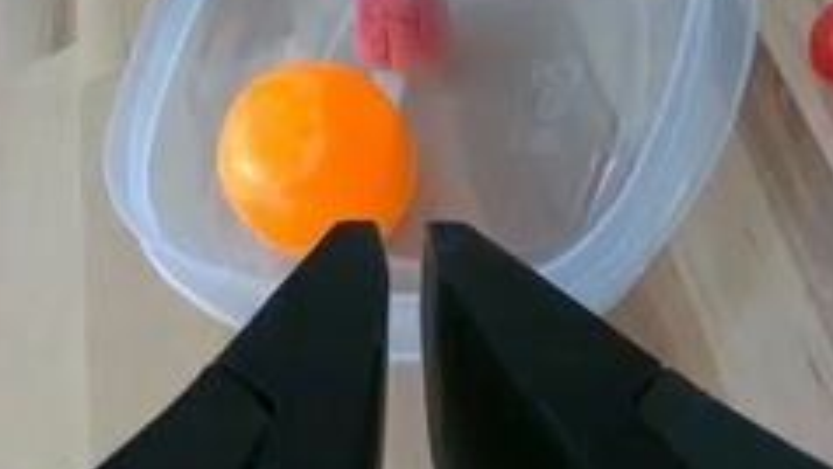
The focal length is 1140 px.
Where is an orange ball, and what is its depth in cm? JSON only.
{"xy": [316, 152], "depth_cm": 29.5}
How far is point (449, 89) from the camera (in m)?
0.34
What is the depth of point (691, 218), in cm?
28.0
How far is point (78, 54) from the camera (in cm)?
42.4
